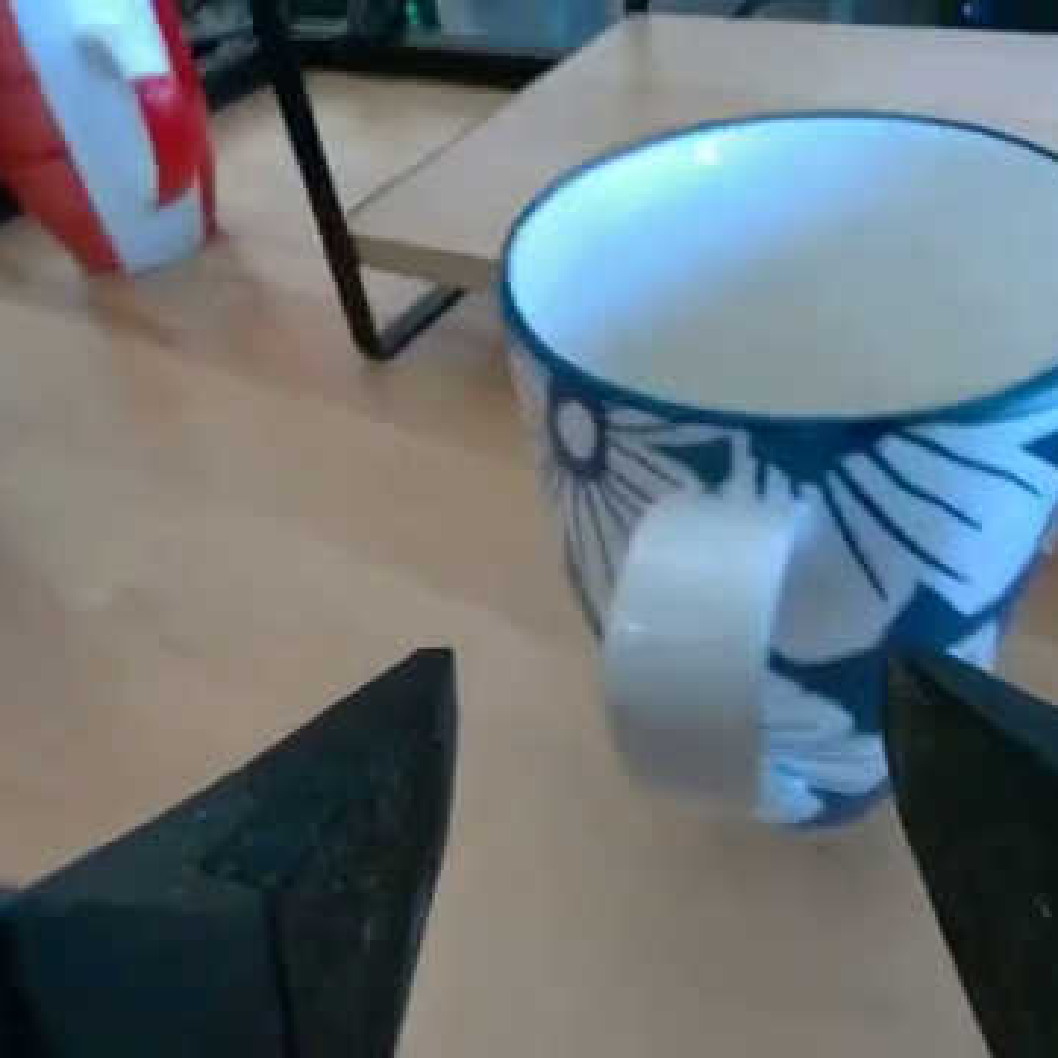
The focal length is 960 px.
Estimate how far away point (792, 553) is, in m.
0.114
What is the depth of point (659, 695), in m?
0.111
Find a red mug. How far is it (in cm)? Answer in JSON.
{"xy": [69, 83], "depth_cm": 31.9}
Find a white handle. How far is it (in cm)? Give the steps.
Pixel: (709, 548)
Edges: (669, 792), (715, 498)
Span in the image = √((715 - 669)² + (792 - 498)²) = 298 px
Real span ≈ 3.7 cm
Distance = focal length · real span / span in the image = 960 · 3.7 / 298 = 11.9 cm
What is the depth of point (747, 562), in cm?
10.9
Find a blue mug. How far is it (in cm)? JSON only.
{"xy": [827, 295], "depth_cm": 15.3}
